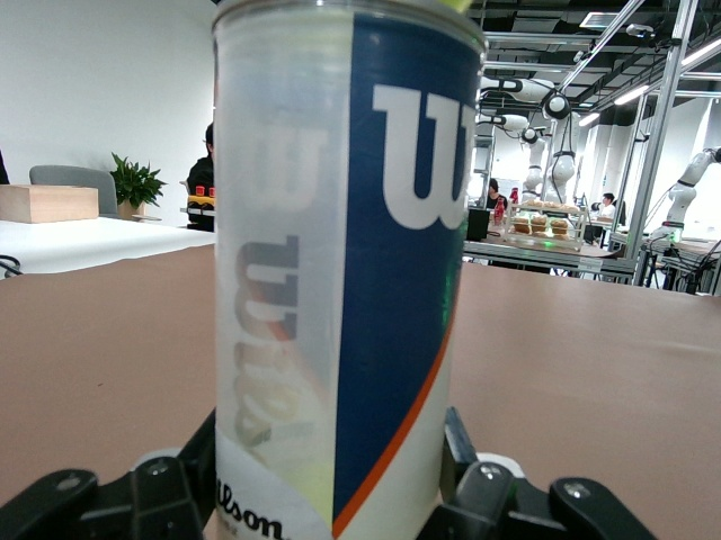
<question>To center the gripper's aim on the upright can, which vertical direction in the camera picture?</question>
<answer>Up</answer>
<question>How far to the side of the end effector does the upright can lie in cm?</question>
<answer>Right 0.6 cm</answer>
